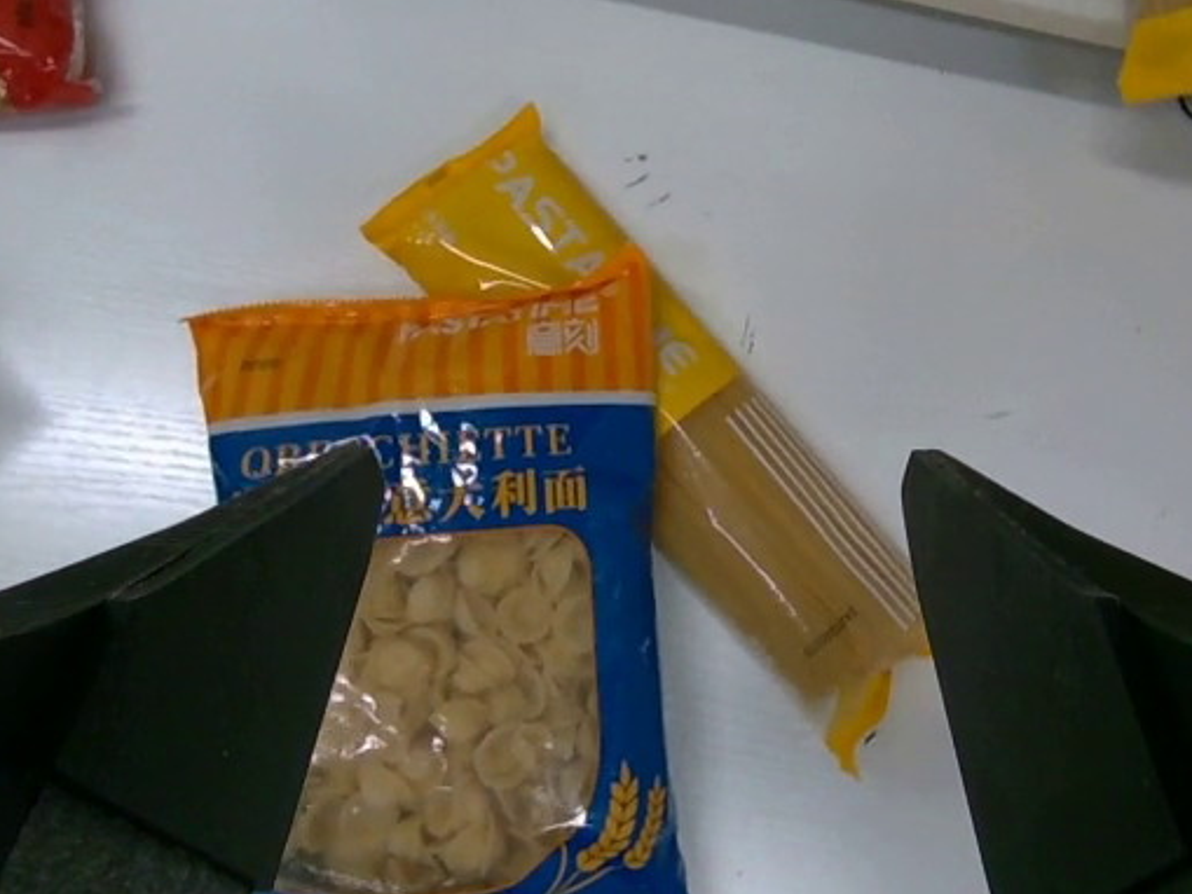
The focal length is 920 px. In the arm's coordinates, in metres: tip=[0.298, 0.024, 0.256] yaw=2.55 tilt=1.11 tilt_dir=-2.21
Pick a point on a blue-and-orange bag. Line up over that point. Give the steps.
Blue-and-orange bag: pixel (490, 778)
Where the gripper would land: (618, 526)
Error right in the image ~ -0.043 m
Error up in the image ~ -0.088 m
Image right, in the arm's axes = (cos(yaw), sin(yaw)) = (cos(2.55), sin(2.55)) = (-0.830, 0.558)
Image up, in the arm's axes = (-sin(yaw), cos(yaw)) = (-0.558, -0.830)
Move = error right * image right + error up * image up = -0.043 * (-0.830, 0.558) + (-0.088) * (-0.558, -0.830) = (0.085, 0.049) m
Target = tip + move = (0.298, 0.024) + (0.085, 0.049) = (0.383, 0.073) m
Distance to move = sqrt(0.085**2 + 0.049**2) = 0.098 m
Lined up before the move (within 0.02 m)? 0.098 >= 0.02, so no
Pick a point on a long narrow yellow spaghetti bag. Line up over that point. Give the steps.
Long narrow yellow spaghetti bag: pixel (759, 520)
Where the gripper would land: (618, 526)
Error right in the image ~ 0.055 m
Error up in the image ~ 0.004 m
Image right, in the arm's axes = (cos(yaw), sin(yaw)) = (cos(2.55), sin(2.55)) = (-0.830, 0.558)
Image up, in the arm's axes = (-sin(yaw), cos(yaw)) = (-0.558, -0.830)
Move = error right * image right + error up * image up = 0.055 * (-0.830, 0.558) + 0.004 * (-0.558, -0.830) = (-0.048, 0.027) m
Target = tip + move = (0.298, 0.024) + (-0.048, 0.027) = (0.250, 0.051) m
Distance to move = sqrt((-0.048)**2 + 0.027**2) = 0.055 m
Lined up before the move (within 0.02 m)? 0.055 >= 0.02, so no
